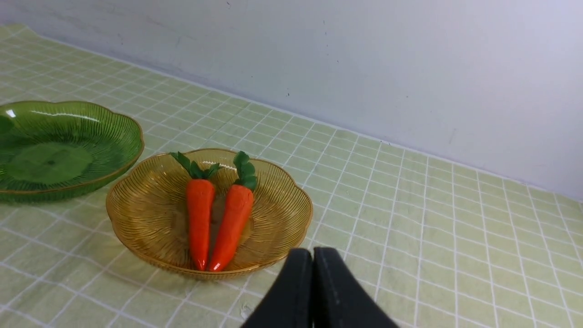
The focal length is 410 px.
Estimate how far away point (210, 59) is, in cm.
89.8
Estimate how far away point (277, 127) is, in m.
0.828
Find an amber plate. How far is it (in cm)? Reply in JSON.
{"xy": [144, 202], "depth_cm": 53.9}
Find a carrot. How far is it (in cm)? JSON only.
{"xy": [239, 194], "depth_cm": 54.9}
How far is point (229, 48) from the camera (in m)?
0.872
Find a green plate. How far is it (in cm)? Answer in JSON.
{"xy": [71, 144], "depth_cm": 63.7}
